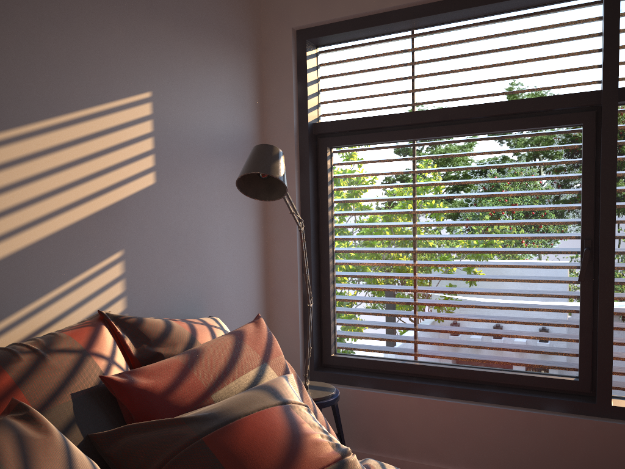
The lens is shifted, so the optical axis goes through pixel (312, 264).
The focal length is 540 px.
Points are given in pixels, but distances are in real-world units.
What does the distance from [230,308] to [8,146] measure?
1.33 metres

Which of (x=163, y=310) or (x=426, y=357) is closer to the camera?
(x=163, y=310)

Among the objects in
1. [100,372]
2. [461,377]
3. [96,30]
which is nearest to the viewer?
[100,372]

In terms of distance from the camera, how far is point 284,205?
3.00m

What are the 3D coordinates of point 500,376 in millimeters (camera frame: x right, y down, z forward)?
(931, 555, 2674)

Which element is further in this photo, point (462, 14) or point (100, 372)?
point (462, 14)

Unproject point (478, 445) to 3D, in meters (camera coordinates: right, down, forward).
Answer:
(0.80, 0.88, 2.62)

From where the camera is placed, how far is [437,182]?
2783 mm

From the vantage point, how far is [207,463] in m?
1.29

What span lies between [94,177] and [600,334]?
2207 millimetres

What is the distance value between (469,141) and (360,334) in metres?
1.18

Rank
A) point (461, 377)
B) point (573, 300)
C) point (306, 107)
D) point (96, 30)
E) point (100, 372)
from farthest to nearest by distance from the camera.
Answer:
point (306, 107)
point (461, 377)
point (573, 300)
point (96, 30)
point (100, 372)

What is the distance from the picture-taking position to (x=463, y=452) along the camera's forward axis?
8.72ft

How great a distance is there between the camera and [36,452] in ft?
3.70

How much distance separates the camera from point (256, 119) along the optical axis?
295 centimetres

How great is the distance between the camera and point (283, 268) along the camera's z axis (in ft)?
9.96

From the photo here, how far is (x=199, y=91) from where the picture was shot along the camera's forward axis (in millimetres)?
2512

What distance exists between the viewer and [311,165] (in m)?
2.99

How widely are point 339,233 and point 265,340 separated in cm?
122

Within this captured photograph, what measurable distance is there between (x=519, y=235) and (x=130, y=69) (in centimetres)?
190

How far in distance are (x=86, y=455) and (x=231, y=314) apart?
1.41m

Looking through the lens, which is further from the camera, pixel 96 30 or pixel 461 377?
pixel 461 377

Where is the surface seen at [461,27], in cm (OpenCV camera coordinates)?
(73, -117, 267)
